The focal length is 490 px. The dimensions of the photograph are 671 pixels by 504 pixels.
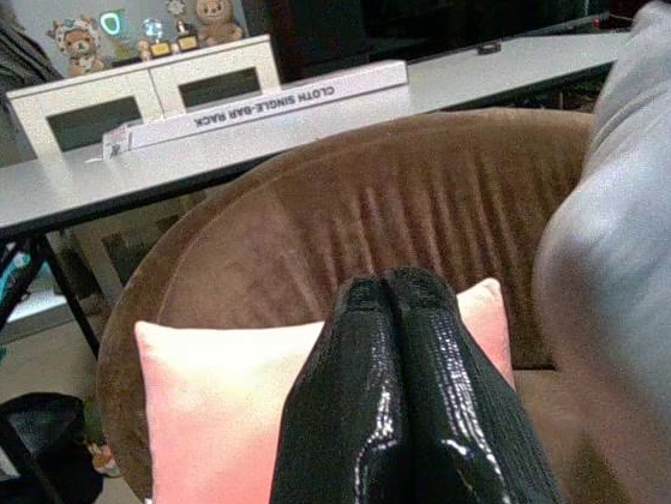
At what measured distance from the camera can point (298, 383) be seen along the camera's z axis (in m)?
0.07

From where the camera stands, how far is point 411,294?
7.9 cm

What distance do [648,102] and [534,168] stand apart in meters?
0.42

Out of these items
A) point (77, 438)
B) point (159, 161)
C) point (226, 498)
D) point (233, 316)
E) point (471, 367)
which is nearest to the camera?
point (471, 367)

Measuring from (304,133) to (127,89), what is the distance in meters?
0.66

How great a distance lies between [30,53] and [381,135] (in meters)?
1.23

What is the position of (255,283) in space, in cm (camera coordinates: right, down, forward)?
(-10.8, 4.2, 65.9)

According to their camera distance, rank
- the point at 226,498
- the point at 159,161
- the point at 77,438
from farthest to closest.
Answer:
the point at 77,438 > the point at 159,161 > the point at 226,498

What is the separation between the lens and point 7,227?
73.4 cm

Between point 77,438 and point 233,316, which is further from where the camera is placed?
point 77,438

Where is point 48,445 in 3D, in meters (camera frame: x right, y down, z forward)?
(-0.603, 0.407, 1.040)

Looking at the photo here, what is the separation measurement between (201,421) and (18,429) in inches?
33.35

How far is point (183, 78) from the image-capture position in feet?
4.35

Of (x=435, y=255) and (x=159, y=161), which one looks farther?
(x=159, y=161)

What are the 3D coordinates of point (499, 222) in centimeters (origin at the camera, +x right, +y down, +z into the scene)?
(23.3, -4.2, 69.1)

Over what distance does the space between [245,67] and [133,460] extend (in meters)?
1.12

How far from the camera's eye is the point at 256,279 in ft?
2.17

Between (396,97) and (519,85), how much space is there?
0.25m

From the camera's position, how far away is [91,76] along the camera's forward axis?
125.0 centimetres

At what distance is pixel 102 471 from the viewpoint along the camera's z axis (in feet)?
3.77

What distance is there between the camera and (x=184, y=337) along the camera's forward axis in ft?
1.72

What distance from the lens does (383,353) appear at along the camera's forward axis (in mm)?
69

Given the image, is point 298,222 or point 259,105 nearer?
point 298,222
